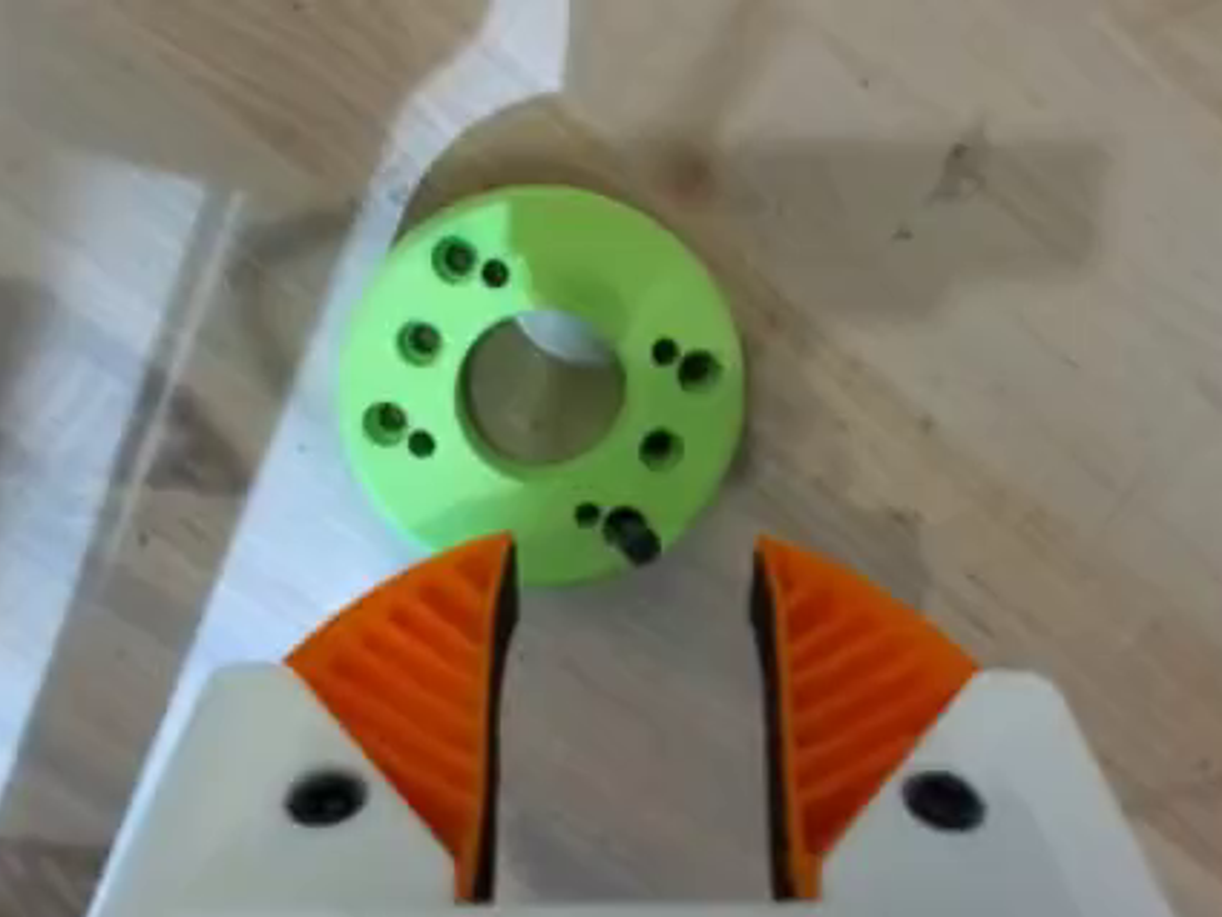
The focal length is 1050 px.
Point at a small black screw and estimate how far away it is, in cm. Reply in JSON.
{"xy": [947, 806], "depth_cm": 11.7}
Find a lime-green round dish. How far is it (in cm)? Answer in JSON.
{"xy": [530, 248], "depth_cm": 22.0}
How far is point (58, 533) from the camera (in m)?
0.25
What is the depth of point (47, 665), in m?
0.26
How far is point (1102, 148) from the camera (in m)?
0.24
